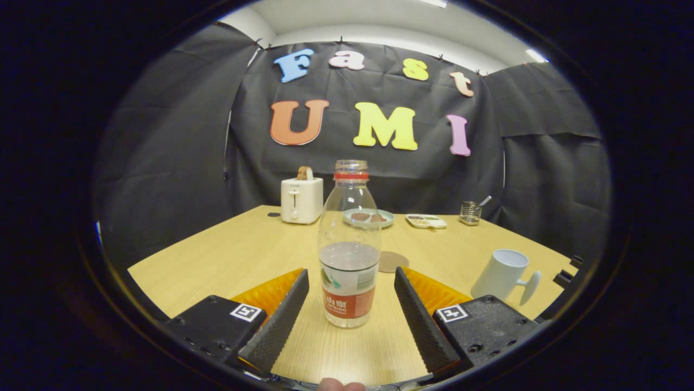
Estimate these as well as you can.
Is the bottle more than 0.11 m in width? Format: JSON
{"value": false}
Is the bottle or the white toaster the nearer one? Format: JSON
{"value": "bottle"}
